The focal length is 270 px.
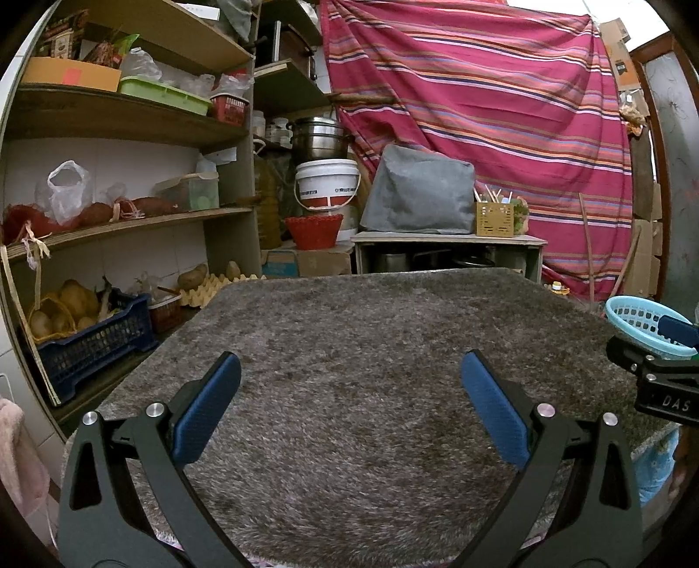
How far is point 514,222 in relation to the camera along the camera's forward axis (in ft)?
3.285

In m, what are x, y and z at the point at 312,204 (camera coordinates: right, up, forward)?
(-0.168, 0.333, 1.179)

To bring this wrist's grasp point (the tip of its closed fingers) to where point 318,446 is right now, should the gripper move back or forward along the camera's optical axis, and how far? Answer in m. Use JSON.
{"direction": "forward", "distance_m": 0.055}

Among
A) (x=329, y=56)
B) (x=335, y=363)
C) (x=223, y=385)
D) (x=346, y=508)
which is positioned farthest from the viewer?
(x=329, y=56)

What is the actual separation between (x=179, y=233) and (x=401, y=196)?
2.916ft

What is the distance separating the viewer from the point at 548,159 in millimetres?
1054

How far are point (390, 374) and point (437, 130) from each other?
129.1cm

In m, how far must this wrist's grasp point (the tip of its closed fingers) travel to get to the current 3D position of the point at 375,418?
0.124

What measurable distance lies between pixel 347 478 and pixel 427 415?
0.092 metres

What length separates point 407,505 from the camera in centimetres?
12.5

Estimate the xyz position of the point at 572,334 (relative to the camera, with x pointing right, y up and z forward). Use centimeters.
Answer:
(32.2, -8.0, 28.6)

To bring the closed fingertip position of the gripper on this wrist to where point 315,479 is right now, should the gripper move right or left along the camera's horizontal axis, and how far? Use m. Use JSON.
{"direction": "left", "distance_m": 0.024}

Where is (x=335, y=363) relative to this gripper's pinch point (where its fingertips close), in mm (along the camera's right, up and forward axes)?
(-16, -65, 180)

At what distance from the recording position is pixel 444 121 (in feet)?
3.700

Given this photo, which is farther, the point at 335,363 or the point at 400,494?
the point at 335,363

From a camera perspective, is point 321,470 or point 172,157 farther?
point 172,157

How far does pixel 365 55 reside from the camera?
3.552 ft

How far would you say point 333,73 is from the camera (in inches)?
47.15

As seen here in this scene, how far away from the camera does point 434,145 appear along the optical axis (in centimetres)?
119.8

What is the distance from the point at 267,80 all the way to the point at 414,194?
78.3 centimetres

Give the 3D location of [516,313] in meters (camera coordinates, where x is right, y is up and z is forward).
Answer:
(0.275, -0.057, 0.382)

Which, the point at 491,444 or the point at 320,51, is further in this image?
the point at 320,51

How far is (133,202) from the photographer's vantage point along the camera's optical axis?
51.6 centimetres

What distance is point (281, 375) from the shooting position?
0.931 feet

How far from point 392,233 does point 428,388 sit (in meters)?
0.929

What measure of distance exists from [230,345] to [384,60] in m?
1.493

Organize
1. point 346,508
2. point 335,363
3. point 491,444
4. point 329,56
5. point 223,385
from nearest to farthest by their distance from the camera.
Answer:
point 223,385, point 346,508, point 491,444, point 335,363, point 329,56
